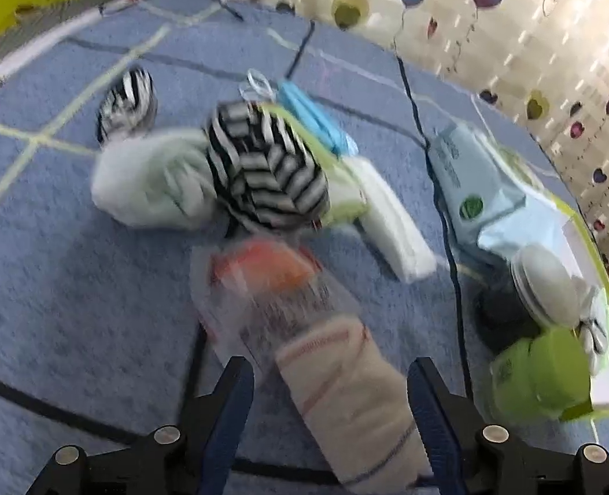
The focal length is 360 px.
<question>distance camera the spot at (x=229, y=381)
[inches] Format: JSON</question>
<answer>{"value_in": 3.9}</answer>
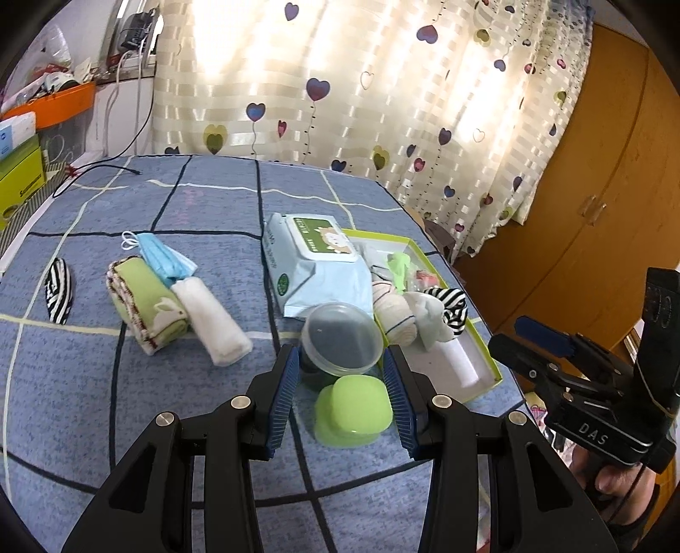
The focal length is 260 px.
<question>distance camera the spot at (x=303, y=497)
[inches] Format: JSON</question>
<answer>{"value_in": 6.1}</answer>
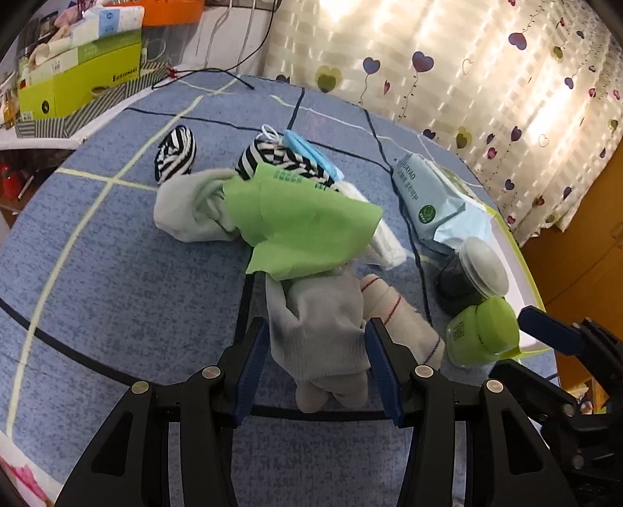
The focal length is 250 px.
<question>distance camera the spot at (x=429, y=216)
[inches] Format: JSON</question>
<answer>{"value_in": 10.3}</answer>
